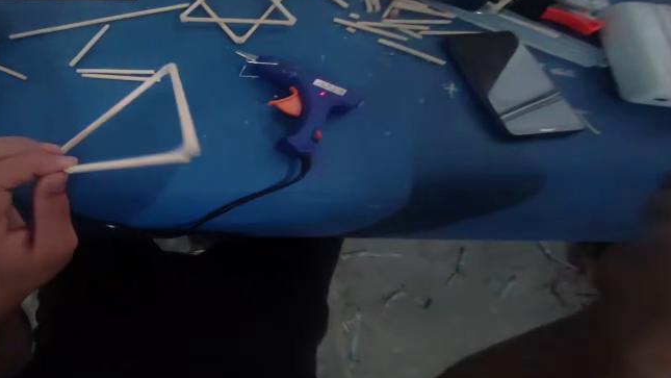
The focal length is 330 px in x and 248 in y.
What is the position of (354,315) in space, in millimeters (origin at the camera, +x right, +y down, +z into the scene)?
(45, 515, 1216)

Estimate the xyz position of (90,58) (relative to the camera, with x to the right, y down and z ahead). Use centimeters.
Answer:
(-21.3, -17.0, 25.6)

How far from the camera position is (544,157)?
42.9 centimetres

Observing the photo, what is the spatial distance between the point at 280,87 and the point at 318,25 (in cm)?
11.7

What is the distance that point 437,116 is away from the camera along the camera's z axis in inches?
15.69

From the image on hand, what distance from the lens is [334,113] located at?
0.339 m

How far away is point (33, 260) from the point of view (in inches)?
5.27

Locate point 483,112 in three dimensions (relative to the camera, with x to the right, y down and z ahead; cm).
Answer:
(12.5, -9.8, 42.5)

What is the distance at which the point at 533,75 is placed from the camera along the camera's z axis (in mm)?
470

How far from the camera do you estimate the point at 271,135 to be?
30.6 cm

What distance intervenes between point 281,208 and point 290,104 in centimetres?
12.5

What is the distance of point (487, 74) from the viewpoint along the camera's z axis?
1.468 ft

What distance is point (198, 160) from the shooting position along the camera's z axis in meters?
0.272

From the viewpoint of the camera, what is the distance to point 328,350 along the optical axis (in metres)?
1.126

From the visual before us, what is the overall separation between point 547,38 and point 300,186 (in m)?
0.359

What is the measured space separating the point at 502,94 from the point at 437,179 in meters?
0.148
